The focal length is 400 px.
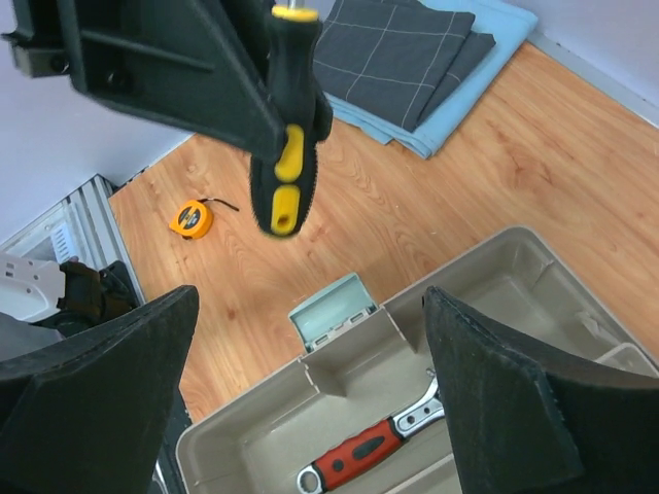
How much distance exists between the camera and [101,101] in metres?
0.14

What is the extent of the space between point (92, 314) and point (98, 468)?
497 millimetres

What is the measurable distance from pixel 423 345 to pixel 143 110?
1.362 ft

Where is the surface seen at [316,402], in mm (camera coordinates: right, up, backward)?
(-12, -194, -489)

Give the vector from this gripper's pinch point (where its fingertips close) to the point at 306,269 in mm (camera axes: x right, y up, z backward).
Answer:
(-22, -15, -417)

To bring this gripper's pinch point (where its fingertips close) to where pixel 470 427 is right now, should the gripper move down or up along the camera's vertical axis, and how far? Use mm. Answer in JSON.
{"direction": "down", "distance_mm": 28}

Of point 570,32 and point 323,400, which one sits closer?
point 323,400

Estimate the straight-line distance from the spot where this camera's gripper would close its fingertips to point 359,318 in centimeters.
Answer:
27.3

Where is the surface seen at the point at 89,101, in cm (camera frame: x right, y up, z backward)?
(-39.6, 23.8, -66.1)

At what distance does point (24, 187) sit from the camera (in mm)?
712

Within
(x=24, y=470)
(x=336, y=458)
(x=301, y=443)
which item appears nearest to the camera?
(x=24, y=470)

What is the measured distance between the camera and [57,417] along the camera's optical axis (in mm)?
72

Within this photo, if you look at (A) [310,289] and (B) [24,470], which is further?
(A) [310,289]

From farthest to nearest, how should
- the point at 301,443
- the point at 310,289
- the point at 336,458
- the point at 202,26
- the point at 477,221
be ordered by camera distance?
the point at 310,289, the point at 477,221, the point at 301,443, the point at 336,458, the point at 202,26

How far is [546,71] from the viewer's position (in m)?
0.56

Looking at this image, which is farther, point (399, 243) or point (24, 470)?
point (399, 243)

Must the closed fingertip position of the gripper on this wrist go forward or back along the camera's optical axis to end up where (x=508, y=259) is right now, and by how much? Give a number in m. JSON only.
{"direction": "forward", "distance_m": 0.293}

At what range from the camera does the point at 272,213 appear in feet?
0.47

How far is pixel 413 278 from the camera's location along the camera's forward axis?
0.52 metres

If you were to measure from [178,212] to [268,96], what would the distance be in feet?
1.84

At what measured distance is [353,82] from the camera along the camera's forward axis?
1.971 feet

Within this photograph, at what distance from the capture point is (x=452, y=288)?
0.45 metres

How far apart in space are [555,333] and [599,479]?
440mm

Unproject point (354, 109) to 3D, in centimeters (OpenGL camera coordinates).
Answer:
(4.2, 20.3, -60.1)

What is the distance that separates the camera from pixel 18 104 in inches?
23.95

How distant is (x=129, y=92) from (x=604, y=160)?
55.1cm

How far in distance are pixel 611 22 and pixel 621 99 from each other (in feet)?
0.32
